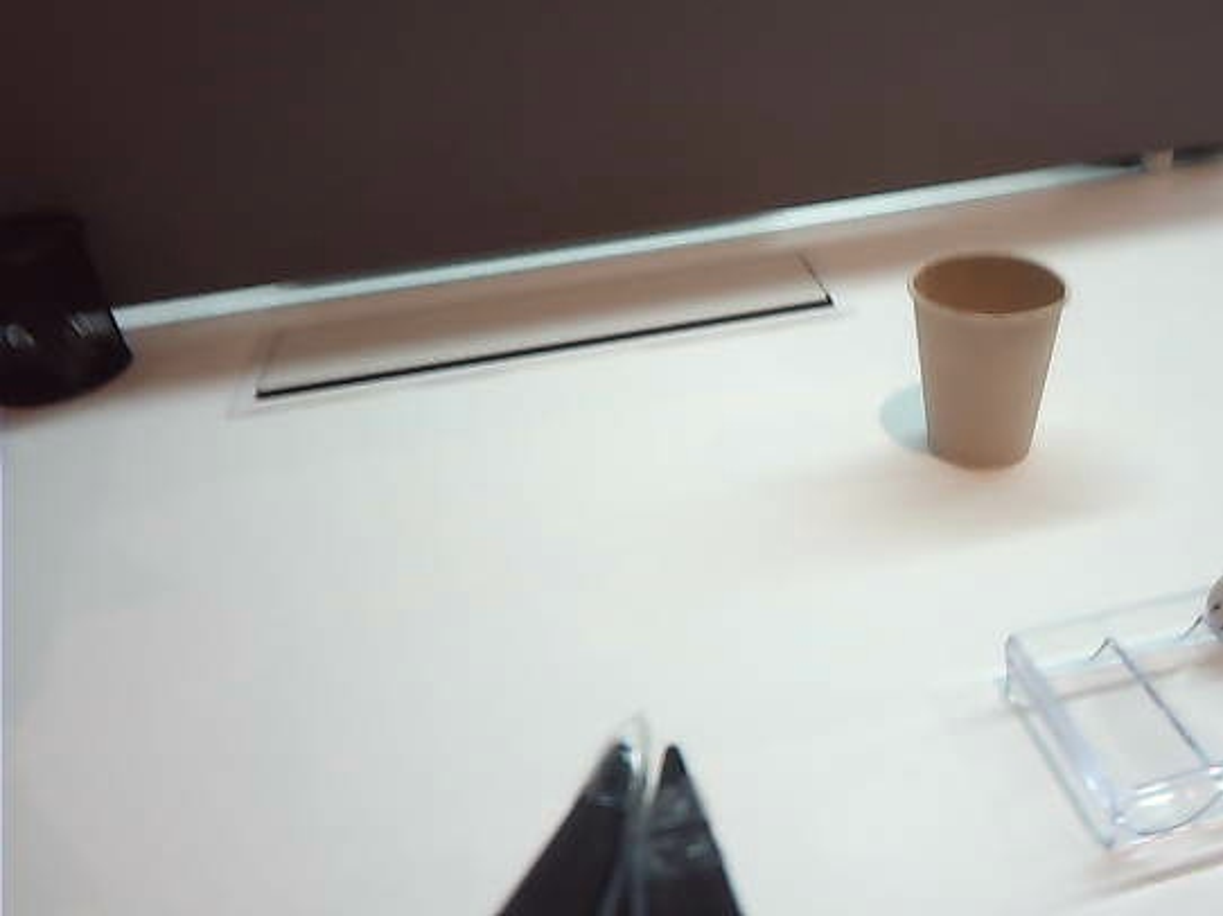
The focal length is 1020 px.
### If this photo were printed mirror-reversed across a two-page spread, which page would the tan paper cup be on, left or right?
Left

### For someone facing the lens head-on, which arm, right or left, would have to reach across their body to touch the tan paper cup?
Right

